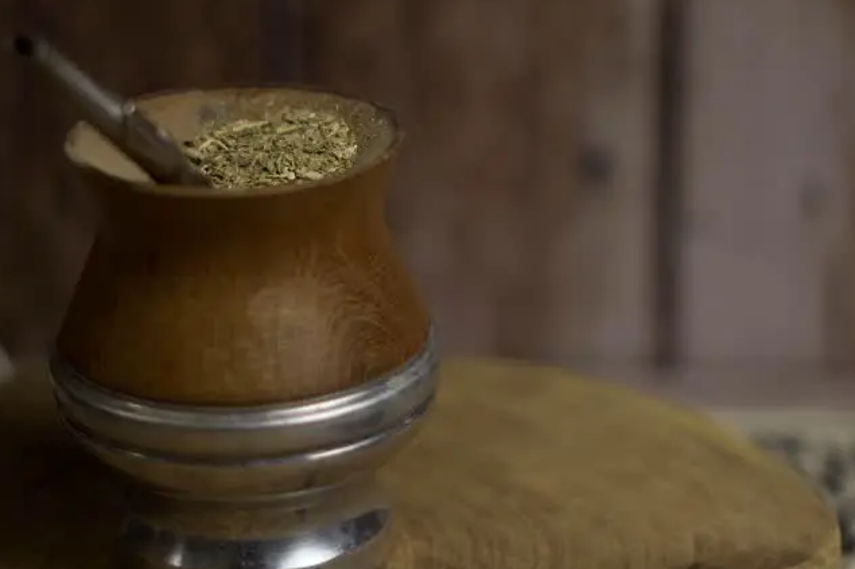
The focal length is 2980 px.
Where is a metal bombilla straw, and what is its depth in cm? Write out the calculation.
Pixel: (116, 119)
Opposite edges: (18, 34), (210, 186)
Apparent size = √((210 − 18)² + (186 − 34)²) = 245 px
Physical size ≈ 5.5 cm
Depth = focal length × physical size ÷ apparent size = 2980 × 5.5 ÷ 245 = 66.9 cm
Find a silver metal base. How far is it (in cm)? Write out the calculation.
Pixel: (252, 486)
Opposite edges: (131, 490), (376, 483)
Apparent size = √((376 − 131)² + (490 − 483)²) = 245 px
Physical size ≈ 5.7 cm
Depth = focal length × physical size ÷ apparent size = 2980 × 5.7 ÷ 245 = 69.3 cm
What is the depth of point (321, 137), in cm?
70.7
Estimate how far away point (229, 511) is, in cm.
70.3
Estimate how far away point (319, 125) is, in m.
0.713
